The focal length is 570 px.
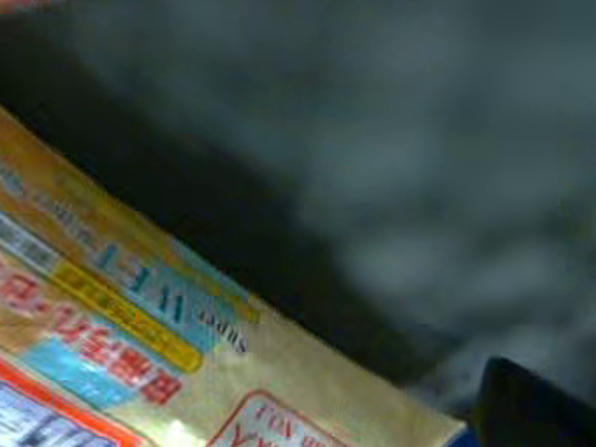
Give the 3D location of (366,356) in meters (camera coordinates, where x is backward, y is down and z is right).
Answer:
(-0.162, 0.036, 0.018)

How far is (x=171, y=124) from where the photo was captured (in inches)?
5.26

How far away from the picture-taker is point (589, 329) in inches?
6.45

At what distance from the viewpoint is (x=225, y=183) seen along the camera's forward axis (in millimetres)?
141

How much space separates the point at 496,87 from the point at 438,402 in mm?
88

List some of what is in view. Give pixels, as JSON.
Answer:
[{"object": "gold packet", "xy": [79, 312]}]

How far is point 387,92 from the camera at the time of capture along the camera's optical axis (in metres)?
0.136

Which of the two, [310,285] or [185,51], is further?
[310,285]

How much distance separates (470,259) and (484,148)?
0.029m

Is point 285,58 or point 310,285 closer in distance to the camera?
point 285,58

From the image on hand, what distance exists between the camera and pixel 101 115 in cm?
13.1

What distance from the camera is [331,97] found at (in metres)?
0.135

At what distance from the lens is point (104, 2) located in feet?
0.400

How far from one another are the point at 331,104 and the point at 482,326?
73 mm

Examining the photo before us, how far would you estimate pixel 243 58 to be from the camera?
0.425ft

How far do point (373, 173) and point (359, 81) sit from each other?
0.075 ft

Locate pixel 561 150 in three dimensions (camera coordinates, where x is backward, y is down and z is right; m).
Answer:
(-0.145, -0.018, 0.062)
